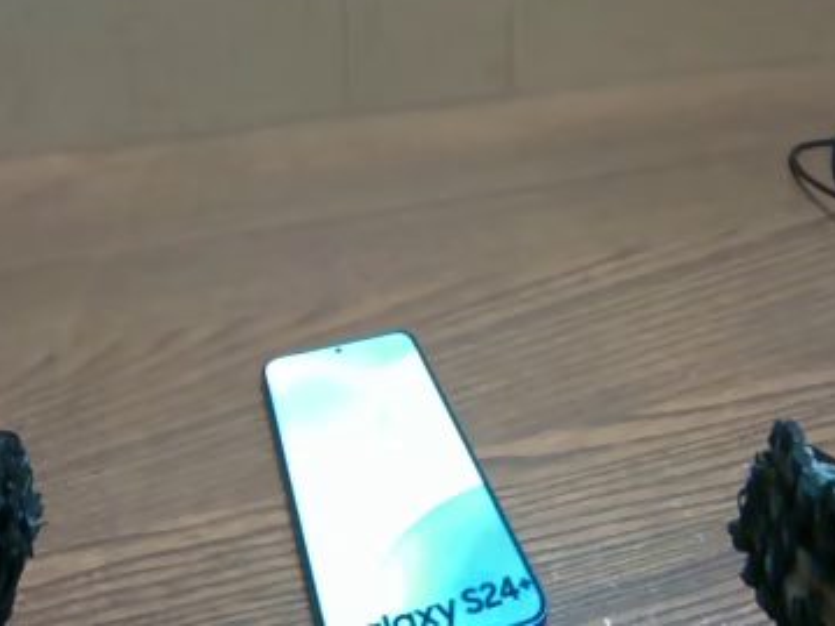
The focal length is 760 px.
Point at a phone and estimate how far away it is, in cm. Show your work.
Position in the image: (415, 559)
Edge pixels: (295, 515), (482, 474)
Apparent size = √((482 − 295)² + (515 − 474)²) = 191 px
Physical size ≈ 7.3 cm
Depth = focal length × physical size / apparent size = 760 × 7.3 / 191 = 29.0 cm
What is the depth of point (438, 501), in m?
0.287
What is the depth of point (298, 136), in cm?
59.9
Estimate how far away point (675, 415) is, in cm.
33.6
